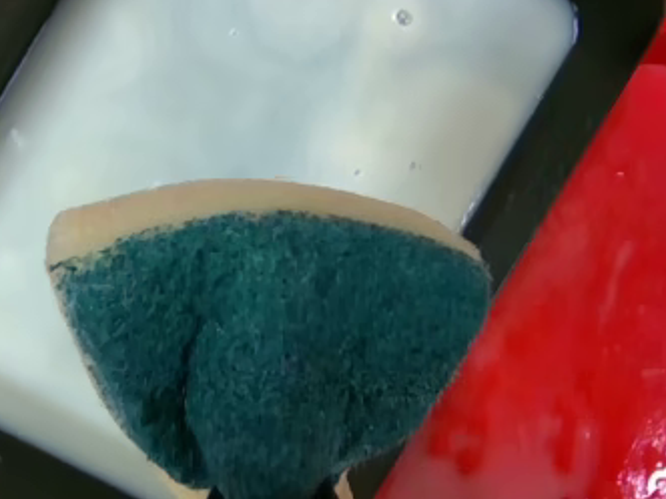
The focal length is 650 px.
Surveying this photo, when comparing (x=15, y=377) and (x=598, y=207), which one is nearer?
(x=15, y=377)

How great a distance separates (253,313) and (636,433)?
26.5cm

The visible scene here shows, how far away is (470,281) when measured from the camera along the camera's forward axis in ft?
0.28

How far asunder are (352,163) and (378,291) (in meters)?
0.17

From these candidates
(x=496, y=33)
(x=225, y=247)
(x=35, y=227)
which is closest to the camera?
(x=225, y=247)

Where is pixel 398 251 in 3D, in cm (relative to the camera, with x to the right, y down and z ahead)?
(0.8, 0.0, 8.1)

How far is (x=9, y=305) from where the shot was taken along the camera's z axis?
223 millimetres

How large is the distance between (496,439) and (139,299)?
0.23m

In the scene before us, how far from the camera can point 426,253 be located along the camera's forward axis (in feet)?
0.27

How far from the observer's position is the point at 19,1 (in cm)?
19.9

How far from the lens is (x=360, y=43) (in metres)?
0.25

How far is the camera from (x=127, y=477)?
0.24m

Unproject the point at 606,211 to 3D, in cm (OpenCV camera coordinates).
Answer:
(11.1, -1.5, 27.8)

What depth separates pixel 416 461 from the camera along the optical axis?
266mm

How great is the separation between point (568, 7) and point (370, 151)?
97 millimetres

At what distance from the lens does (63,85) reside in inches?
8.84

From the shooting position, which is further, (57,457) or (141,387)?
(57,457)

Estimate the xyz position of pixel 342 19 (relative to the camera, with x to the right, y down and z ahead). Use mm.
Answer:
(3, -85, 247)

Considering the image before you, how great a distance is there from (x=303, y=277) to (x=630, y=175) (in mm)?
240

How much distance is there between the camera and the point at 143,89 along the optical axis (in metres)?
0.23

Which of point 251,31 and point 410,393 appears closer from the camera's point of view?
point 410,393

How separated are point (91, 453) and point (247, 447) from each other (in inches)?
7.17

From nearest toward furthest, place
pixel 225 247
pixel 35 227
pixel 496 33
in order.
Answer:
1. pixel 225 247
2. pixel 35 227
3. pixel 496 33
